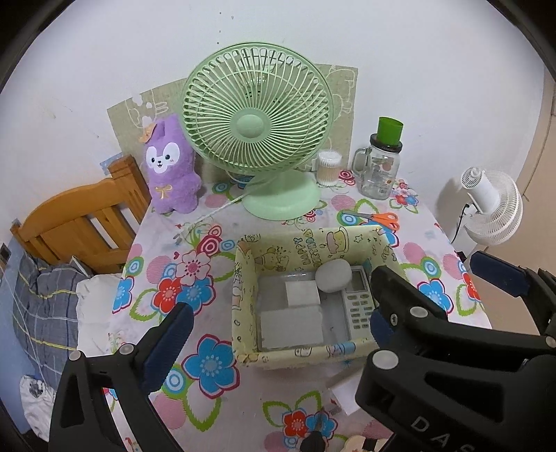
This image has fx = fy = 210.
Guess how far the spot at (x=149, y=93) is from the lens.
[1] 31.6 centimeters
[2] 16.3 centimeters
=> 1
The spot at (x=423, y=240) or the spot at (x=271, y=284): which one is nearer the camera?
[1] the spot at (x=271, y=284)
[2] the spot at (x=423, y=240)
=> 1
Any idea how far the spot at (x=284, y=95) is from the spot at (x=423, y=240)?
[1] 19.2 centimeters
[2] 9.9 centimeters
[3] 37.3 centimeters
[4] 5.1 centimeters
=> 3
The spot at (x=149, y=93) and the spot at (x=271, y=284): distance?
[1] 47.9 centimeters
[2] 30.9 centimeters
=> 1
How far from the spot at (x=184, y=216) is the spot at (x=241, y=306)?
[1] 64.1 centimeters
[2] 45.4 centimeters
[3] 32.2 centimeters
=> 3
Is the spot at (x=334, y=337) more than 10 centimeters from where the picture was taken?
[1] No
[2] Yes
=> 2
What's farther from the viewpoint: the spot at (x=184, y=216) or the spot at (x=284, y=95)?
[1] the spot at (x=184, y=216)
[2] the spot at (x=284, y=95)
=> 1
